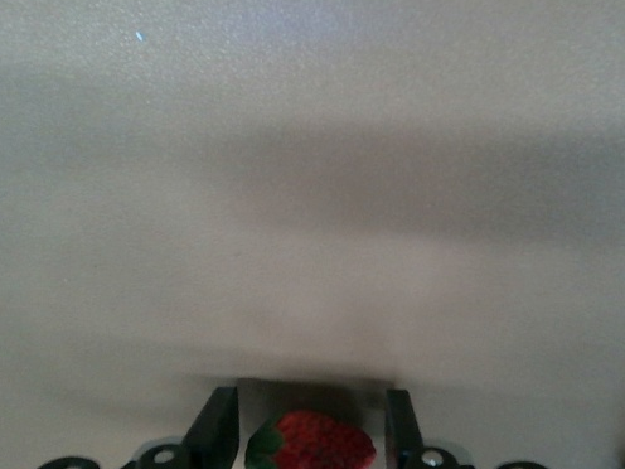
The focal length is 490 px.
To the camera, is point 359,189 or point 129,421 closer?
point 359,189

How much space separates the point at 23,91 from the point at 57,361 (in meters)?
0.085

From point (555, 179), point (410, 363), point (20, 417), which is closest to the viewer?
point (555, 179)

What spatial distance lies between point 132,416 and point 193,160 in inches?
3.57

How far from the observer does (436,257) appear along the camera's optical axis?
14.1 centimetres

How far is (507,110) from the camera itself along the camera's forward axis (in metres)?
0.128

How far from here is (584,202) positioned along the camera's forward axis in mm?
131

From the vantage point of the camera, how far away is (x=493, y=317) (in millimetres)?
144

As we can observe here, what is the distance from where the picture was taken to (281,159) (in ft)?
0.454

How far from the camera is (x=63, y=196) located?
14.9 centimetres

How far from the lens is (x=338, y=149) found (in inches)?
5.35

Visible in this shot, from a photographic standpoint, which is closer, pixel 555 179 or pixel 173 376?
pixel 555 179

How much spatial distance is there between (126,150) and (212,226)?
1.27 inches

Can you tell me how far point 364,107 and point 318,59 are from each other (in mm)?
18

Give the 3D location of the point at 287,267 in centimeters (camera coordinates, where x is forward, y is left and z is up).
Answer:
(14.7, 0.7, -1.0)

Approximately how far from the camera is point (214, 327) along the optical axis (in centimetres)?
15.5

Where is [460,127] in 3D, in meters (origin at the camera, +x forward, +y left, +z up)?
(0.130, -0.040, 0.029)

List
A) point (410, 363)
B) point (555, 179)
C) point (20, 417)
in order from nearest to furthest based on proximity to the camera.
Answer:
point (555, 179) < point (410, 363) < point (20, 417)

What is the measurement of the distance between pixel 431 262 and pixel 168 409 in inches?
3.93

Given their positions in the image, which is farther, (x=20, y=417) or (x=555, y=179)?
(x=20, y=417)

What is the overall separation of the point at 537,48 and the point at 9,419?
204 millimetres

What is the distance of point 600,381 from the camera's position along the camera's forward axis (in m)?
0.145

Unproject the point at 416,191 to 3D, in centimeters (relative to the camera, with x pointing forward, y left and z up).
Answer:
(13.6, -2.9, 1.2)
